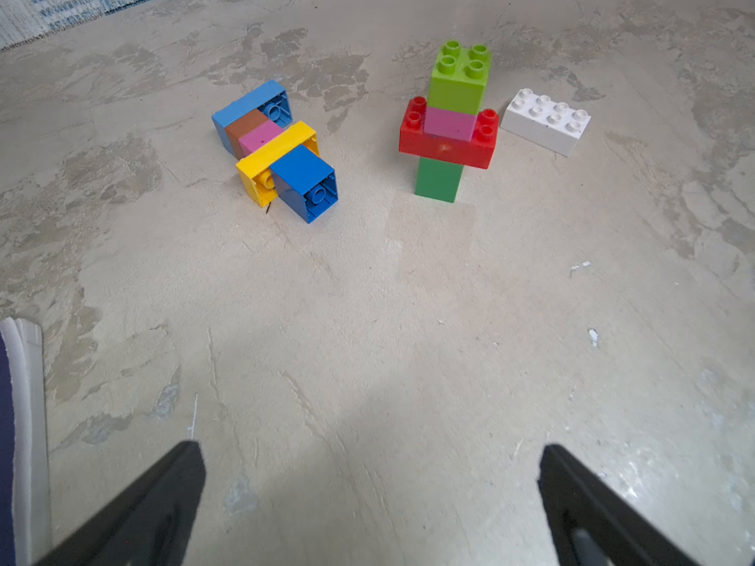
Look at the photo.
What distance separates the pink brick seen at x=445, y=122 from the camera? 213mm
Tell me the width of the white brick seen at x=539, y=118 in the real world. 38mm
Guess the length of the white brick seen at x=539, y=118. 64mm
